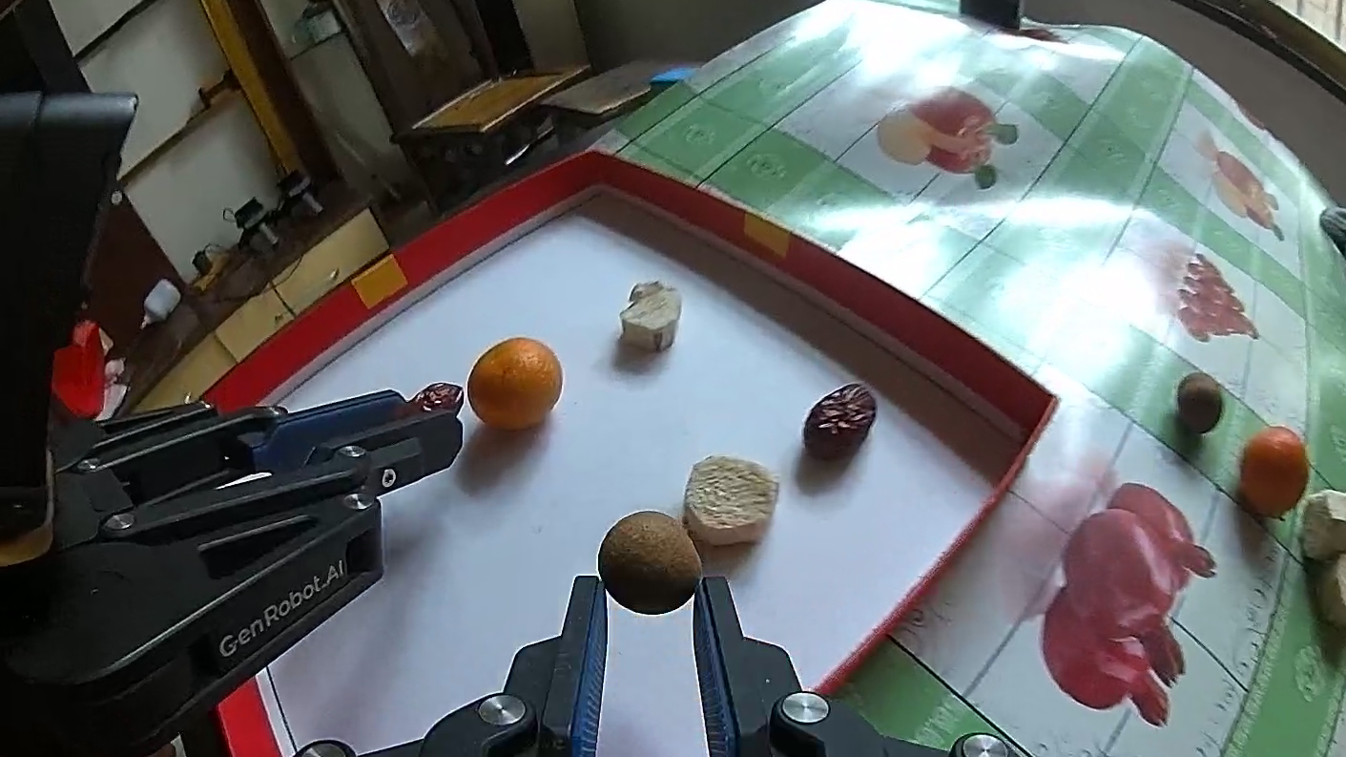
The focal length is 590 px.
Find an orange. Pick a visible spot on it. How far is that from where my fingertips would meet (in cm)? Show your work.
Where the fingertips would meet: at (644, 611), depth ≈ 12.9 cm
Orange: at (519, 379), depth ≈ 19.3 cm
Forward = object depth - fingertip depth = 19.3 - 12.9 = 6.4 cm
Right of the fingertips ≈ -4.1 cm
Down from the fingertips ≈ -6.0 cm
Total distance = √(forward² + right² + down²) = √(6.4² + (-4.1)² + (-6.0)²) = 9.7 cm
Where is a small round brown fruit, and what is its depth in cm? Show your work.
Location: (646, 560)
Opposite edges: (624, 517), (671, 610)
Apparent size = √((671 - 624)² + (610 - 517)²) = 104 px
Actual size ≈ 2.2 cm
Distance from the camera = focal length × actual size / apparent size = 590 × 2.2 / 104 = 12.5 cm
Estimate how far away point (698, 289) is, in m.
0.247
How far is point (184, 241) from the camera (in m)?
1.400
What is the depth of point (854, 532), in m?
0.171
